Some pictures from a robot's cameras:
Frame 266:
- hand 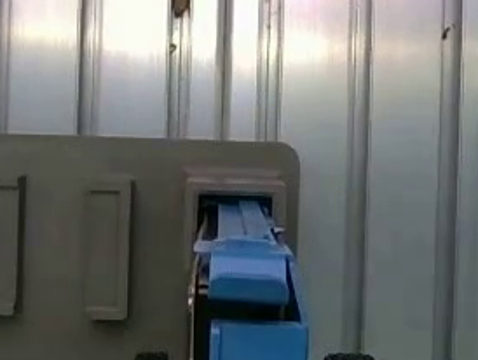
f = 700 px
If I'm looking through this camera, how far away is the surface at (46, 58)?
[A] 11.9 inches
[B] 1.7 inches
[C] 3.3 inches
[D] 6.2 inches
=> A
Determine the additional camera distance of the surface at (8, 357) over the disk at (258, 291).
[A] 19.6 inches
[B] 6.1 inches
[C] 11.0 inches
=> B
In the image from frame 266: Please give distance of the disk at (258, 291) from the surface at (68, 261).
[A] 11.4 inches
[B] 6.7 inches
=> B
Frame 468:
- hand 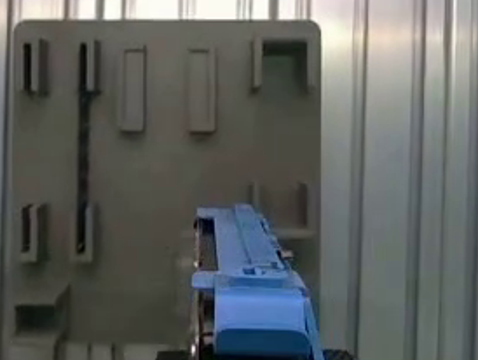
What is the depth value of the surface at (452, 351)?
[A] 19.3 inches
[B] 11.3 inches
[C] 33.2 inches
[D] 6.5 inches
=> A
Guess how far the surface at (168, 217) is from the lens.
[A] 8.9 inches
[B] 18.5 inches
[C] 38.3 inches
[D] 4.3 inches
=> B
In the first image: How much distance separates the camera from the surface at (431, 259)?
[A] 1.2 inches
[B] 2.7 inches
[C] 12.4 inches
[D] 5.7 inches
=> C
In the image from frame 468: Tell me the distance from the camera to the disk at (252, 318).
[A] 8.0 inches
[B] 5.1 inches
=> B
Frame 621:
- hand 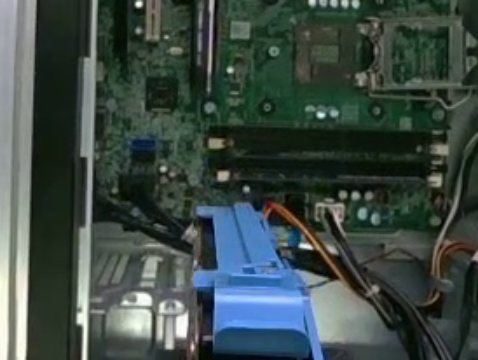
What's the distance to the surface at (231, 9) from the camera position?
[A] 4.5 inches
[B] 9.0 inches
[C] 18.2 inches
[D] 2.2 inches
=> C
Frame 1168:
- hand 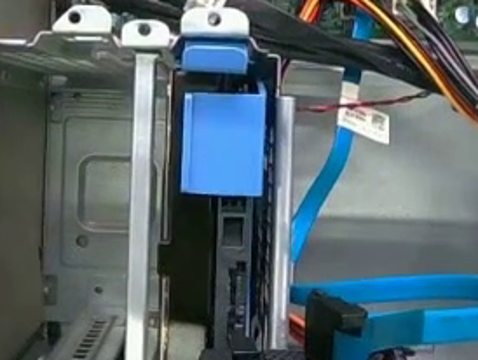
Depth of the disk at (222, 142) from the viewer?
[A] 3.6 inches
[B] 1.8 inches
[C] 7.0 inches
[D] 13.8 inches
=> C
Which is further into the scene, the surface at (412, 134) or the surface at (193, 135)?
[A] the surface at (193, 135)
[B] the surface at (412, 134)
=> B
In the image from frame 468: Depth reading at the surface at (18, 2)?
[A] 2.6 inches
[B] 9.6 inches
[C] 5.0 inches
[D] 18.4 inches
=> D
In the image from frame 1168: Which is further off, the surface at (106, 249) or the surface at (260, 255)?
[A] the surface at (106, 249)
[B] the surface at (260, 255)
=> A
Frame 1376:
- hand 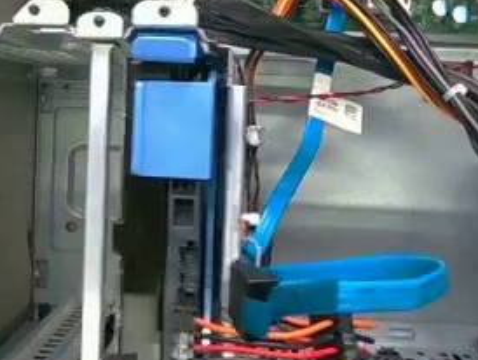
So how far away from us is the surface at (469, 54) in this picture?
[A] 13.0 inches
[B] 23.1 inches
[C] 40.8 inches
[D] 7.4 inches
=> A
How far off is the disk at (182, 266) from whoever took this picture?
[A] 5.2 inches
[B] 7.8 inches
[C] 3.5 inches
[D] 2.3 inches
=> B
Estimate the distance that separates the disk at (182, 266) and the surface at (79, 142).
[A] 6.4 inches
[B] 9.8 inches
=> A
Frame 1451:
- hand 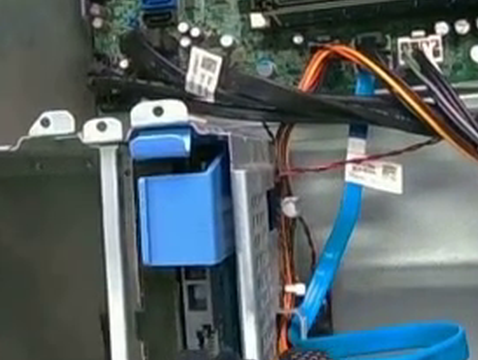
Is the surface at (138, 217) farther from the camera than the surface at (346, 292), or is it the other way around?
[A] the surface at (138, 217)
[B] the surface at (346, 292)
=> B
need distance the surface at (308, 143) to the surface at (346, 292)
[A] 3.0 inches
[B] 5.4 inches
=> A
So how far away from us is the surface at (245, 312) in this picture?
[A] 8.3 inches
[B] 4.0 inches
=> A
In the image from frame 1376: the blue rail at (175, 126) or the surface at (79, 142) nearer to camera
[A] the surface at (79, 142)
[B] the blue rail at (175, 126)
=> B
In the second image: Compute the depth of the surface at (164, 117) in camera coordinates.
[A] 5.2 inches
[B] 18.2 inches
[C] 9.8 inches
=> B
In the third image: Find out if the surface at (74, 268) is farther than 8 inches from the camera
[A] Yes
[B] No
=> A
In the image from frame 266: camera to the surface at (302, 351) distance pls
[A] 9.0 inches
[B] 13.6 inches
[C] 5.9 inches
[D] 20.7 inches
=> C
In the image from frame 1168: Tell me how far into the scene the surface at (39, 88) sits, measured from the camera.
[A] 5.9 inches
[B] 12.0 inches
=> B
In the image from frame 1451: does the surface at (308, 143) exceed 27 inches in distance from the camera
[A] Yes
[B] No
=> B
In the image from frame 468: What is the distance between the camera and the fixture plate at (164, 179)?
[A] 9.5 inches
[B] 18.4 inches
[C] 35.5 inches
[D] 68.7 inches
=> B
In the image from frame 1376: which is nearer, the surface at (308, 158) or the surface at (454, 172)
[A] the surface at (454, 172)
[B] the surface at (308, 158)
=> B
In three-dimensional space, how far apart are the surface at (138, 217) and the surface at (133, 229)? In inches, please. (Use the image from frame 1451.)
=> 0.3 inches
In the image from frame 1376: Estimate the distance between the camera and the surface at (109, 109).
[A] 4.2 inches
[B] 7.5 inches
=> B
